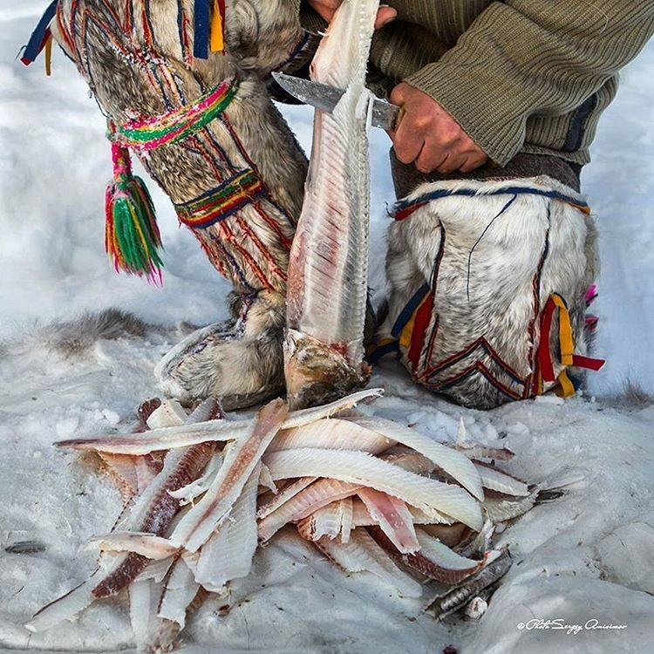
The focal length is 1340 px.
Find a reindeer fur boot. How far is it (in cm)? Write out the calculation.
Pixel: (491, 287)
Endpoints: (472, 405), (507, 179)
Span in pixels = sqrt((507 - 472)^2 + (405 - 179)^2) = 229 px
Real span ≈ 27.0 cm
Depth = focal length * real span / span in pixels = 1340 * 27.0 / 229 = 158.0 cm
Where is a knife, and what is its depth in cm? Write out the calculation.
Pixel: (331, 98)
Endpoints: (274, 78), (399, 119)
Span in pixels = sqrt((399 - 274)^2 + (119 - 78)^2) = 132 px
Real span ≈ 13.6 cm
Depth = focal length * real span / span in pixels = 1340 * 13.6 / 132 = 138.1 cm
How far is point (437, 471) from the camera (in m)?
1.340
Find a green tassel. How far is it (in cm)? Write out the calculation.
Pixel: (131, 221)
Endpoints: (115, 143), (150, 281)
Span in pixels = sqrt((150 - 115)^2 + (281 - 143)^2) = 142 px
Real span ≈ 17.3 cm
Depth = focal length * real span / span in pixels = 1340 * 17.3 / 142 = 163.3 cm
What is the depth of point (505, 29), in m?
1.439
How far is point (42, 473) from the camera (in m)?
1.391
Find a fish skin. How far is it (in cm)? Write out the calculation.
Pixel: (208, 430)
Endpoints: (57, 446), (381, 393)
Span in pixels = sqrt((381 - 57)^2 + (446 - 393)^2) = 328 px
Real span ≈ 32.9 cm
Depth = focal length * real span / span in pixels = 1340 * 32.9 / 328 = 134.4 cm
